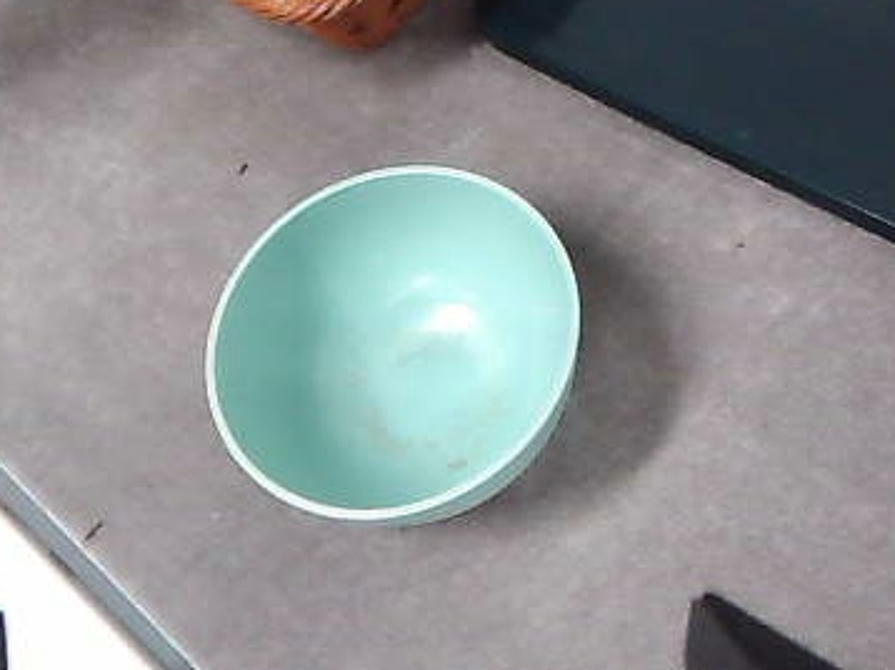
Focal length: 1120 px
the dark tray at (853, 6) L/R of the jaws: right
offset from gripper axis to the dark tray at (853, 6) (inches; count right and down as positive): [7.0, -1.8]
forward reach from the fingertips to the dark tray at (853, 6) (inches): 12.3
